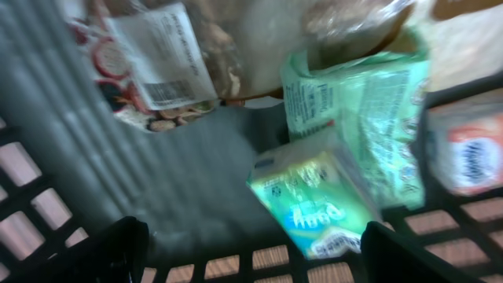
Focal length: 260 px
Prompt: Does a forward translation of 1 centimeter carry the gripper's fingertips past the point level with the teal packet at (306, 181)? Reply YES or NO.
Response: NO.

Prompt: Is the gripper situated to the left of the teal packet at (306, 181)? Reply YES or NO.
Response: YES.

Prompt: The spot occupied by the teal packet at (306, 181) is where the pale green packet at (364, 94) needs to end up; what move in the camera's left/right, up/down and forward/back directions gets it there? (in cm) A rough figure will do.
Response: 3 left, 4 down, 0 forward

